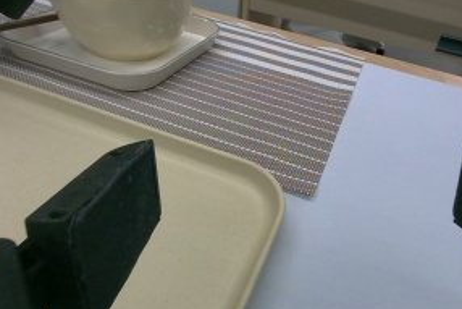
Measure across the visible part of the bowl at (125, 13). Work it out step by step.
Physical size ≈ 10.1 cm
Edges: (54, 7), (189, 7)
Size in the image = 189 - 54 = 135 px
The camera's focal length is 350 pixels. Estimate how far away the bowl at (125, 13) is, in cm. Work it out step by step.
Depth = focal length * physical size / size in the image = 350 * 10.1 / 135 = 26.2 cm
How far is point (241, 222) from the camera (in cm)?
18.0
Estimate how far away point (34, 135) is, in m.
0.21
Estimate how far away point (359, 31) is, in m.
1.38
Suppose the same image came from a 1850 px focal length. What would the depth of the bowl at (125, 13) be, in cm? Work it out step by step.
Depth = focal length * physical size / size in the image = 1850 * 10.1 / 135 = 138.4 cm
